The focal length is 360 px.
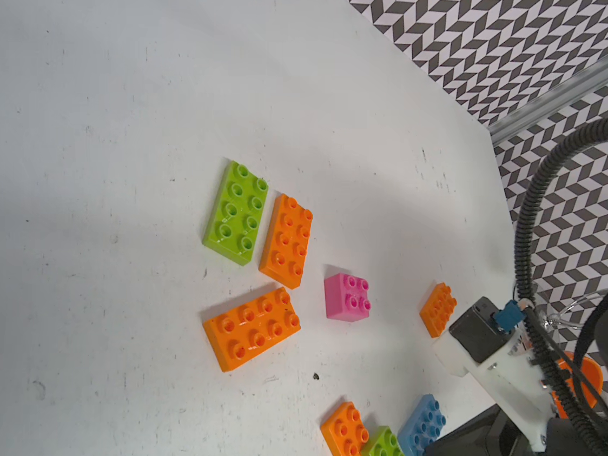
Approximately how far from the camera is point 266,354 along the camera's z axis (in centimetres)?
24.1

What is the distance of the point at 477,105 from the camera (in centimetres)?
74.9

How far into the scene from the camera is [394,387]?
31.5 centimetres

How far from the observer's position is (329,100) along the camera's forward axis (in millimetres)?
401

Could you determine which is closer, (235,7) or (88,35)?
(88,35)

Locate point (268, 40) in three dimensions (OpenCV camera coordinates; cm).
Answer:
(-3.1, -15.5, 36.1)

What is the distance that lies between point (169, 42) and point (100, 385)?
0.725 ft

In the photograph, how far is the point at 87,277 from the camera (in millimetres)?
188

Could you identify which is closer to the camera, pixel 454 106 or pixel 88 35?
pixel 88 35

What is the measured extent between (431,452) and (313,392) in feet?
0.388

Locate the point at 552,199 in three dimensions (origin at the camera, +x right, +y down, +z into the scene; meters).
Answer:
(0.492, -0.049, 0.721)

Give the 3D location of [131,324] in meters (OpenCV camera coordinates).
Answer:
(-0.092, 0.050, 0.192)

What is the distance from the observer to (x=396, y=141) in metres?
0.471

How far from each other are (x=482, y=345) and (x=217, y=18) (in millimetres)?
312

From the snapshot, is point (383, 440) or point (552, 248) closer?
point (383, 440)

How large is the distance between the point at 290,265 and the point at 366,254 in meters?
0.112

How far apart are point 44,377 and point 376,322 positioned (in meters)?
0.253

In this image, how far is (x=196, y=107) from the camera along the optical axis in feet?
0.908

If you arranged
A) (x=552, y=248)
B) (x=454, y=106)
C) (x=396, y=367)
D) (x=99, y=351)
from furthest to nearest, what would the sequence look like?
(x=552, y=248) > (x=454, y=106) > (x=396, y=367) > (x=99, y=351)

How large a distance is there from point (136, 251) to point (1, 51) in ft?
0.367

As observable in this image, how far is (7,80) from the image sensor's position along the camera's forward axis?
20.1 centimetres

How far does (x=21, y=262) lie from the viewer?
173 mm

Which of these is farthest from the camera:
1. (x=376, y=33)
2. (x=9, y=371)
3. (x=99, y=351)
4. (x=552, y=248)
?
(x=552, y=248)
